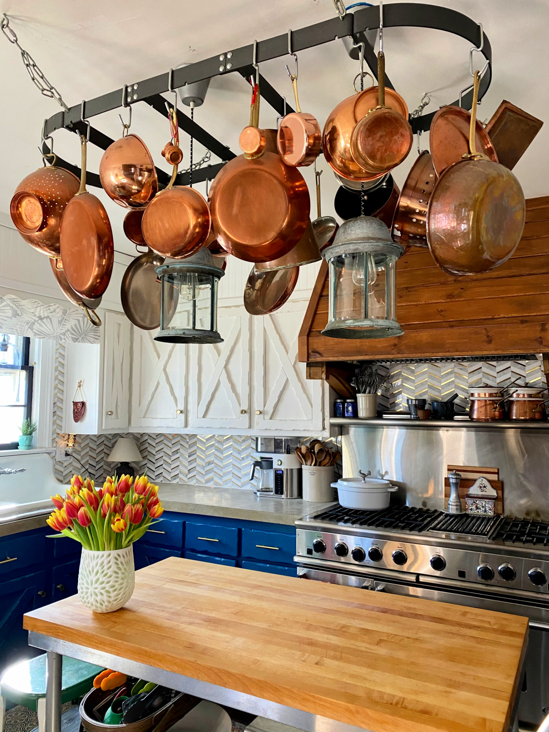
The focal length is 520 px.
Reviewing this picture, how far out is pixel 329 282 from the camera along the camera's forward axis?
130cm

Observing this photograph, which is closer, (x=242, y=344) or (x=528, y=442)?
(x=528, y=442)

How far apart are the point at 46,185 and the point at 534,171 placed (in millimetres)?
2156

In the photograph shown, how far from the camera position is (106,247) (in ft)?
4.42

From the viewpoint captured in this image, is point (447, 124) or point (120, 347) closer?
point (447, 124)

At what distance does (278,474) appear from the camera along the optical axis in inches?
144

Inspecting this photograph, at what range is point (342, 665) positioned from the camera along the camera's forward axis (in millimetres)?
1215

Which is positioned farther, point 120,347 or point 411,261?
point 120,347

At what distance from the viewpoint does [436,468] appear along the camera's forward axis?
3.29 m

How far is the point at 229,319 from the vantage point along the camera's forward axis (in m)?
3.77

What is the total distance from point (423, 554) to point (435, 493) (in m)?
0.72

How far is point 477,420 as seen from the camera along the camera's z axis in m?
3.05

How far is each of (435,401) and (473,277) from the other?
84 centimetres

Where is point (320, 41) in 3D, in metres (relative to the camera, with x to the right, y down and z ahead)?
(0.10, -0.69, 1.10)

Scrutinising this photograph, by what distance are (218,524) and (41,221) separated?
235 cm

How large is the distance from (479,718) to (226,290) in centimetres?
316

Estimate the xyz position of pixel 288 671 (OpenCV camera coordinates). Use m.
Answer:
(0.03, 0.69, 1.18)

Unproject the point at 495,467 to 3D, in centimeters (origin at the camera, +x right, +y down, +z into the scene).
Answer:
(132, 61, 311)

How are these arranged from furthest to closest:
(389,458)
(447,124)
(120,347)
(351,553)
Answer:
1. (120,347)
2. (389,458)
3. (351,553)
4. (447,124)

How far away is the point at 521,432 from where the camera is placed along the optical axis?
3.06 m

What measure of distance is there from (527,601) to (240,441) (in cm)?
222

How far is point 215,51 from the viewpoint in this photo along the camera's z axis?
1695 mm

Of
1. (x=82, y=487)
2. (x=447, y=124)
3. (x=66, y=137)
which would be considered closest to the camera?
(x=447, y=124)
